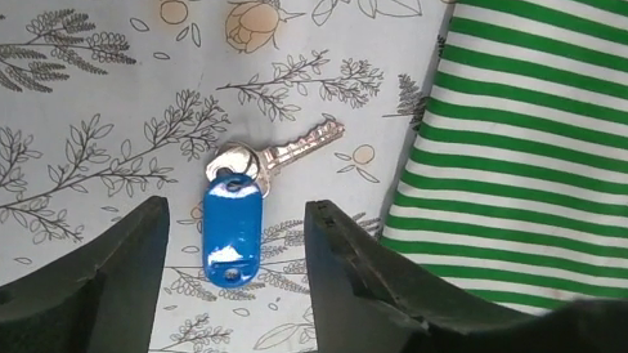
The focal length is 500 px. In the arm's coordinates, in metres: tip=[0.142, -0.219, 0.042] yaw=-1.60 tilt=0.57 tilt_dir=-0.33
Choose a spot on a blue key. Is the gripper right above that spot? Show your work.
Blue key: at (233, 200)
Spot straight below the gripper: (216, 169)
Gap right in the image ≈ 0.005 m
Gap up in the image ≈ -0.012 m
Image right, in the arm's axes = (cos(yaw), sin(yaw)) = (cos(-1.60), sin(-1.60)) = (-0.029, -1.000)
Image up, in the arm's axes = (-sin(yaw), cos(yaw)) = (1.000, -0.029)
Move = gap right · image right + gap up · image up = 0.005 · (-0.029, -1.000) + (-0.012) · (1.000, -0.029) = (-0.012, -0.005) m
Goal = tip + move = (0.142, -0.219) + (-0.012, -0.005) = (0.130, -0.224) m
Length of the move = √((-0.012)² + (-0.005)²) = 0.013 m
Lined up (within 0.02 m)? 0.013 < 0.02, so yes
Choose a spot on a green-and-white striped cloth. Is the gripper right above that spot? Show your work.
Green-and-white striped cloth: at (524, 200)
Spot straight below the gripper: (216, 169)
Gap right in the image ≈ 0.126 m
Gap up in the image ≈ -0.019 m
Image right, in the arm's axes = (cos(yaw), sin(yaw)) = (cos(-1.60), sin(-1.60)) = (-0.029, -1.000)
Image up, in the arm's axes = (-sin(yaw), cos(yaw)) = (1.000, -0.029)
Move = gap right · image right + gap up · image up = 0.126 · (-0.029, -1.000) + (-0.019) · (1.000, -0.029) = (-0.023, -0.125) m
Goal = tip + move = (0.142, -0.219) + (-0.023, -0.125) = (0.119, -0.344) m
Length of the move = √((-0.023)² + (-0.125)²) = 0.127 m
Lined up (within 0.02 m)? 0.127 ≥ 0.02, so no
